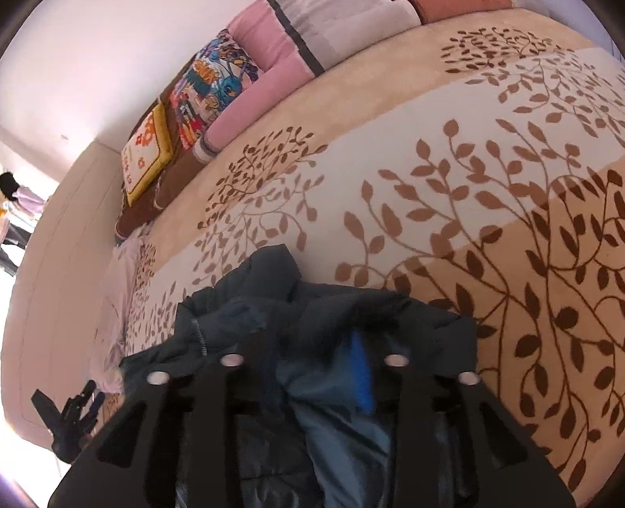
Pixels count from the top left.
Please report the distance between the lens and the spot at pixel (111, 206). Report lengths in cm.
Estimated at 104.2 cm.
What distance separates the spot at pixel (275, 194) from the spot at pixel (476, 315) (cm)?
Around 33.3 cm, point to point.
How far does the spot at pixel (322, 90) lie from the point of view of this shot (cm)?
The spot at pixel (322, 90) sits about 46.6 cm away.
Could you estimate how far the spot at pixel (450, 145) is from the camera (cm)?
23.7 cm, roughly.
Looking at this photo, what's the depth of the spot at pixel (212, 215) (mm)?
I'd estimate 514 mm.
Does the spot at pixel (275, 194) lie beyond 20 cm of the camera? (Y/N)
Y
